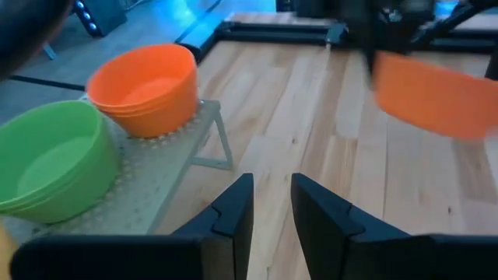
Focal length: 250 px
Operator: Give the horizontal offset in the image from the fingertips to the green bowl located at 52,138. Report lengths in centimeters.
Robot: left: 22.4
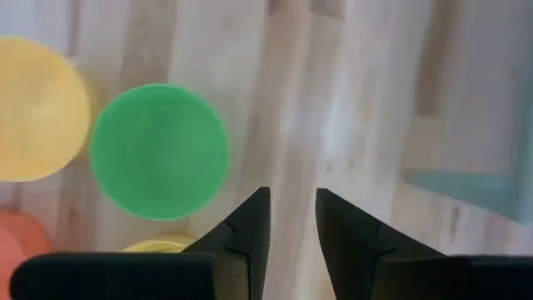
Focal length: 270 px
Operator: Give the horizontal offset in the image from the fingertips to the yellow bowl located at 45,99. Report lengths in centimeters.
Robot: left: 23.2
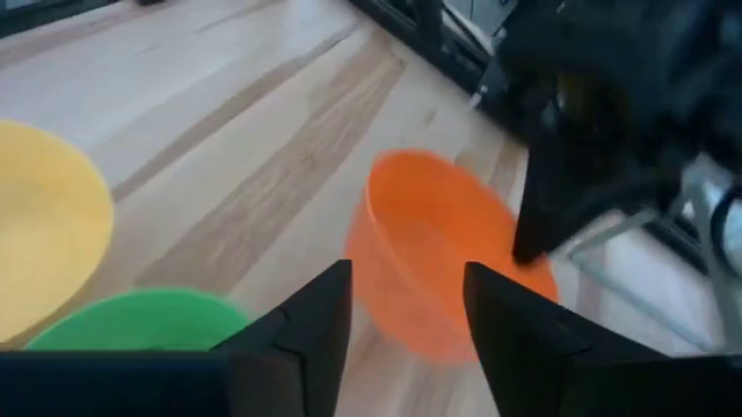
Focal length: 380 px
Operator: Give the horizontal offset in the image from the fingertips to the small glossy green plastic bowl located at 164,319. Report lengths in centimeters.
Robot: left: 12.3
